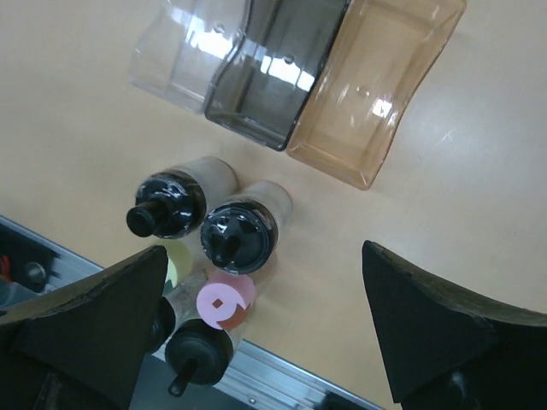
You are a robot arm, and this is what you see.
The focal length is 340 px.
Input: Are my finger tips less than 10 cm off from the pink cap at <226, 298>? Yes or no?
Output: no
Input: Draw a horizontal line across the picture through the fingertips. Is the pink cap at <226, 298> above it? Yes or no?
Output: no
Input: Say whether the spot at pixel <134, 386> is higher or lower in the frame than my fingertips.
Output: lower
